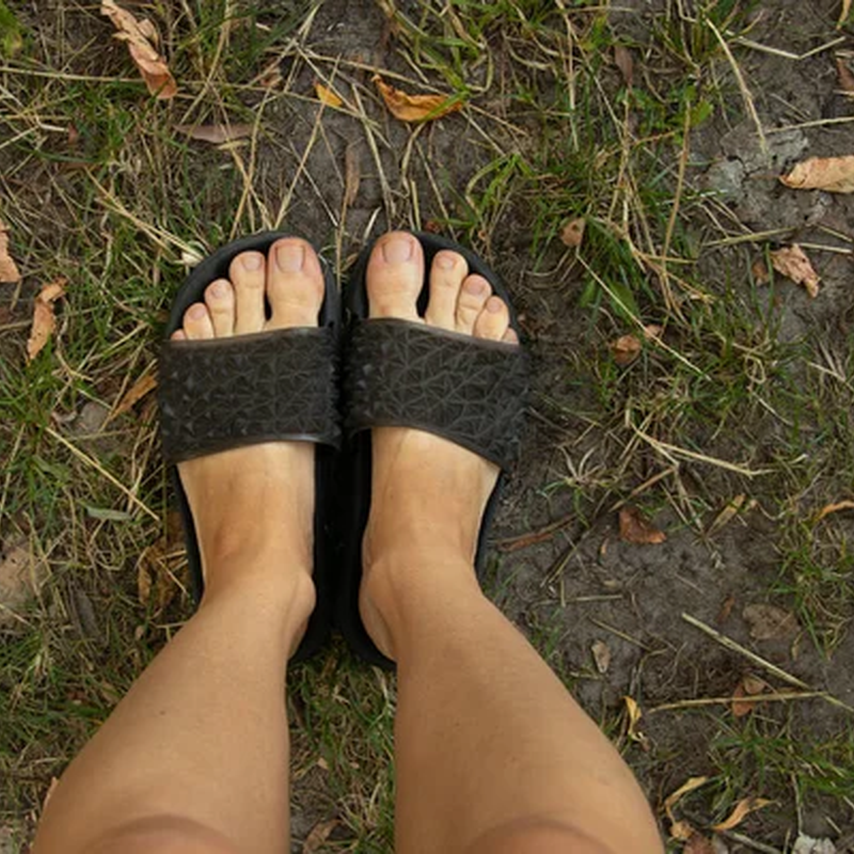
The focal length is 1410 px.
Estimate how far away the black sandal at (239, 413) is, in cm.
84.9
